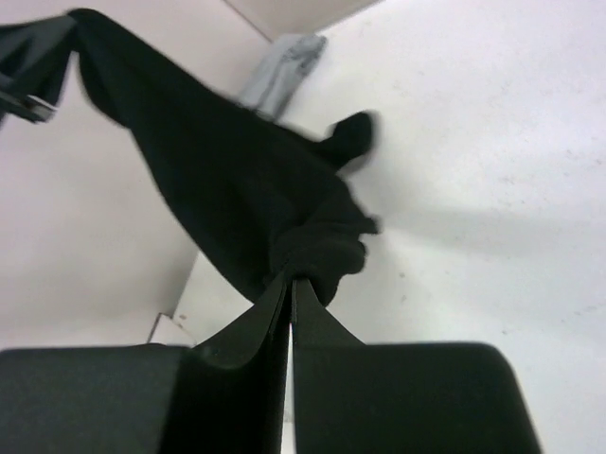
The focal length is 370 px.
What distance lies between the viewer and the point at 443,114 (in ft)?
1.522

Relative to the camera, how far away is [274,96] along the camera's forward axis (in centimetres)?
77.1

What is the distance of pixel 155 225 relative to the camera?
32.55 inches

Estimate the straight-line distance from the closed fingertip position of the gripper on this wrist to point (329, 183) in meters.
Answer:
0.135

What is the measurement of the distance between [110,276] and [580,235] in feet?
2.619

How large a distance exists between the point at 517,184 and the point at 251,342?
36.5 centimetres

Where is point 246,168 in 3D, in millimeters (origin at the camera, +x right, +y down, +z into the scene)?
(-44, -47, 282)

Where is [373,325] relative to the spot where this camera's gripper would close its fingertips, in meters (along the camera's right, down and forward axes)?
(0.083, 0.090, 0.275)

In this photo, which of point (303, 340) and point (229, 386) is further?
point (303, 340)

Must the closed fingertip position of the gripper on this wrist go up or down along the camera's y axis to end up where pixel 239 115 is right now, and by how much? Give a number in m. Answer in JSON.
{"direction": "up", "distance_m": 0.113}

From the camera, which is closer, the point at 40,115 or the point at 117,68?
the point at 117,68

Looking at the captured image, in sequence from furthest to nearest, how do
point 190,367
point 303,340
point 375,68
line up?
1. point 375,68
2. point 303,340
3. point 190,367

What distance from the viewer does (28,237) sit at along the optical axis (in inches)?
26.81

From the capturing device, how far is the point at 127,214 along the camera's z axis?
30.94 inches

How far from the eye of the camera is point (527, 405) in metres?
0.291

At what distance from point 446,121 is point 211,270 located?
1.705 feet

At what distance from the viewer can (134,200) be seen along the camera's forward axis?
793 millimetres

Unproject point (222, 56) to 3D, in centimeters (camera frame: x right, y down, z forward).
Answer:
(-19.6, -41.9, 88.9)

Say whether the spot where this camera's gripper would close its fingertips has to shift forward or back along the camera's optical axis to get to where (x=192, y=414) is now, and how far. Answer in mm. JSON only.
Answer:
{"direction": "back", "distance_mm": 113}

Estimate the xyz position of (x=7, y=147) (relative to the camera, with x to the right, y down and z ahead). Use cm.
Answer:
(-52.5, -14.7, 64.9)

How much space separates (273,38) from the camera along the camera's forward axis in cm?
95.0

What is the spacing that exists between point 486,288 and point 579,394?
0.348ft

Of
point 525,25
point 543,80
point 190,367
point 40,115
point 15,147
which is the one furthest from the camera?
point 15,147

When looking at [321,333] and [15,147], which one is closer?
[321,333]

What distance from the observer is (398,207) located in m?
0.462

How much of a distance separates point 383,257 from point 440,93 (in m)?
0.228

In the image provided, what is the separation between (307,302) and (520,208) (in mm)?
322
